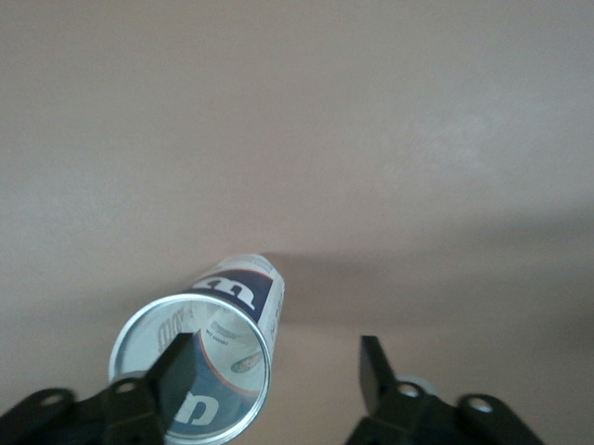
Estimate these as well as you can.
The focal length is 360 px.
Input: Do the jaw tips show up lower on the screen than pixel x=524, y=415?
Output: no
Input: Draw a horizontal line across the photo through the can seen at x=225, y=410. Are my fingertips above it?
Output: yes
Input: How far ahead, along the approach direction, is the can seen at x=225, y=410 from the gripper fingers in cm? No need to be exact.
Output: 1
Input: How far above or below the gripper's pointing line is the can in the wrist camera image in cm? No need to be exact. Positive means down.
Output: 3
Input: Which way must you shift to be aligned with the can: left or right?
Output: left
